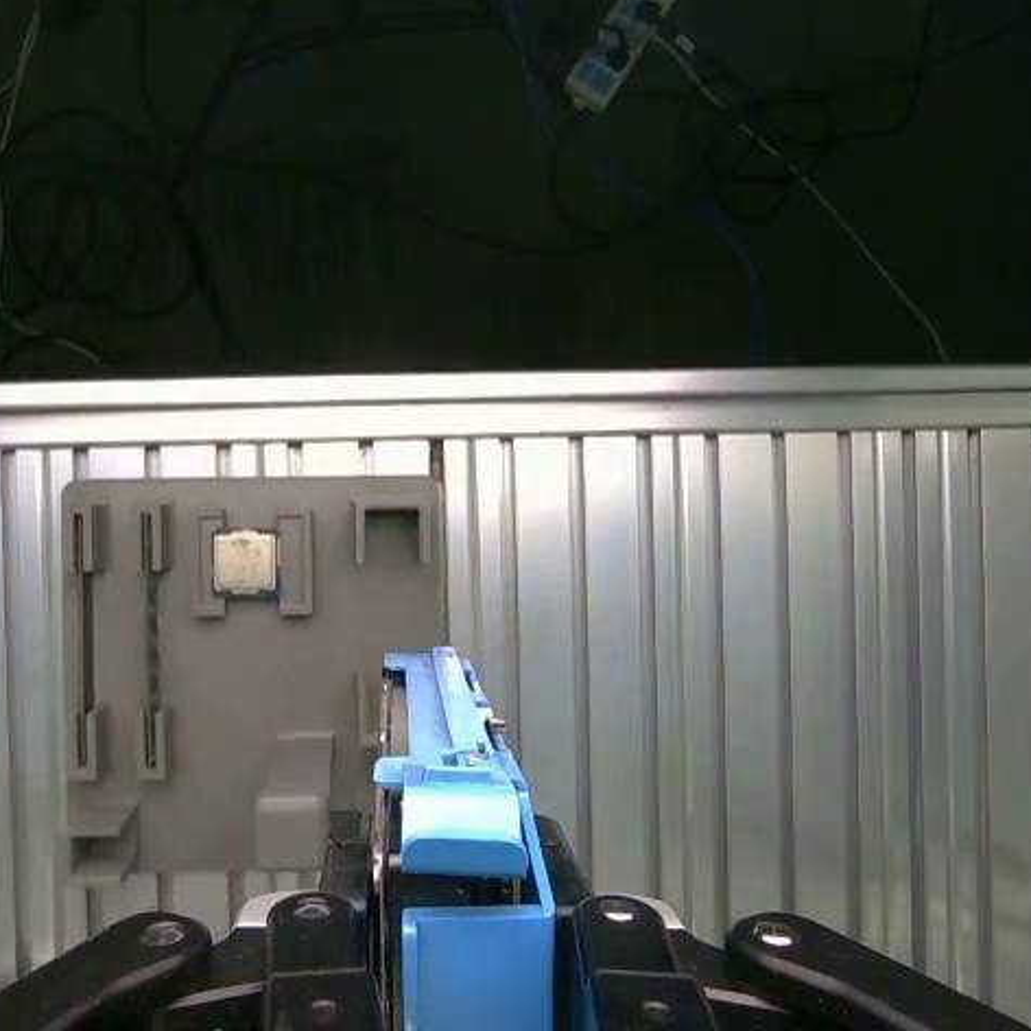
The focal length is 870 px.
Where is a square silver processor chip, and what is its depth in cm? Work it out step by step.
Location: (247, 555)
Endpoints: (246, 529), (246, 595)
Span in pixels = 595 - 529 = 66 px
True span ~ 3.5 cm
Depth = focal length * true span / span in pixels = 870 * 3.5 / 66 = 46.1 cm
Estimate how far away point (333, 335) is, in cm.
132.5
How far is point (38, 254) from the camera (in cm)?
130.6
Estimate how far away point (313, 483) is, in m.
0.480
